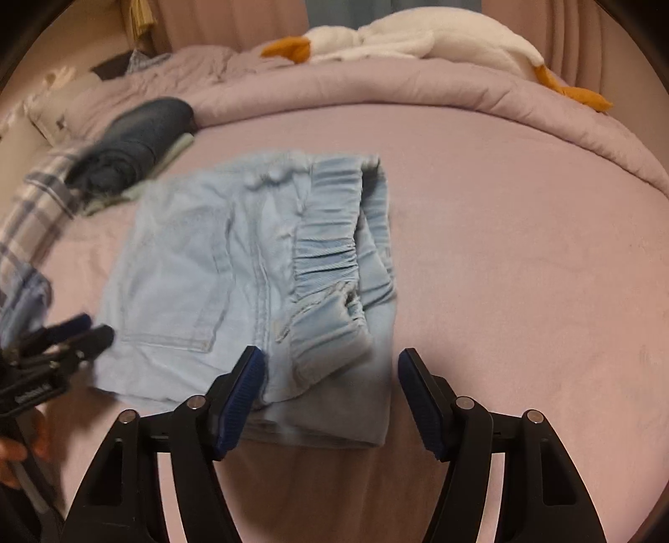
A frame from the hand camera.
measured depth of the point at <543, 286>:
12.9 cm
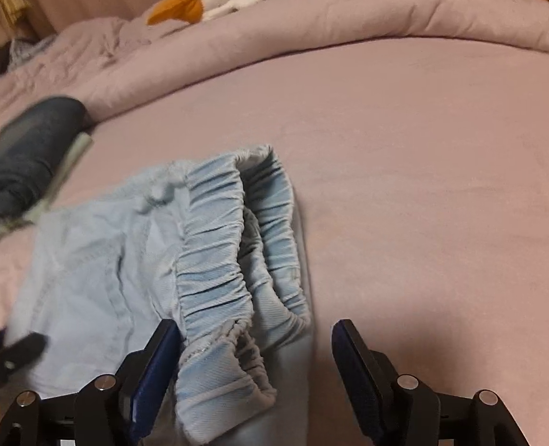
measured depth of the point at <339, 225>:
16.1 cm
